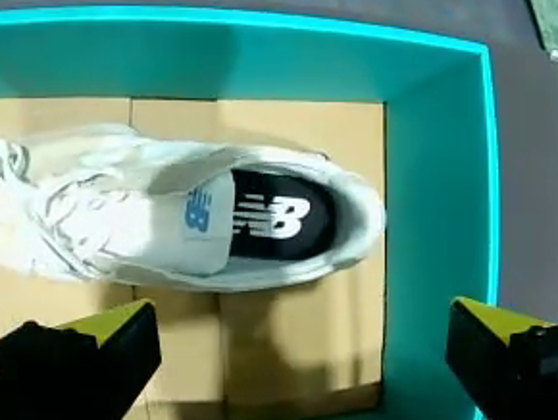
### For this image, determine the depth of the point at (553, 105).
Approx. 40cm.

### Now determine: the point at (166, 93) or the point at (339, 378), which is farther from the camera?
The point at (339, 378).

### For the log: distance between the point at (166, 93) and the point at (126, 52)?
Approx. 8cm.

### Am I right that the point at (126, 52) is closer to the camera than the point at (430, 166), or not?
Yes.

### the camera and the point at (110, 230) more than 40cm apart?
No.

